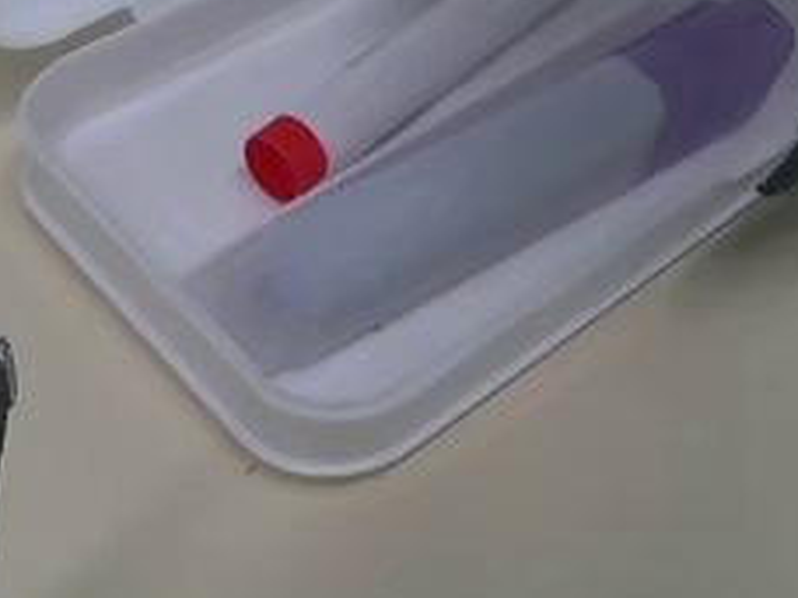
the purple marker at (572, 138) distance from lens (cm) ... 22.8
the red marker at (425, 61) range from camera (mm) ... 254
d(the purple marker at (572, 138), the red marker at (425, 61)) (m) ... 0.038
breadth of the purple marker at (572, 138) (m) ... 0.024
